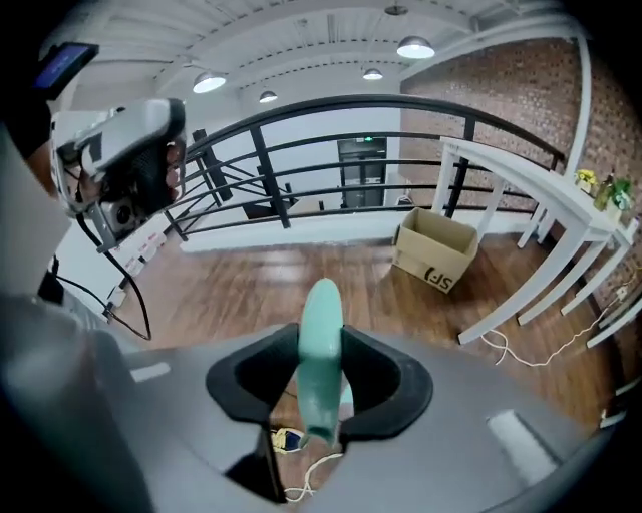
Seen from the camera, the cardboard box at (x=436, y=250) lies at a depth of 65.4 centimetres.
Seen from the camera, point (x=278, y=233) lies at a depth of 126.8 centimetres.
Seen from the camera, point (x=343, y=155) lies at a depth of 546.5 centimetres.
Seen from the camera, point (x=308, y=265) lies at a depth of 108.0 centimetres.
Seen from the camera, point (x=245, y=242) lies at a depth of 135.6 centimetres.
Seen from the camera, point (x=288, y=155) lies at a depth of 532.3 centimetres.
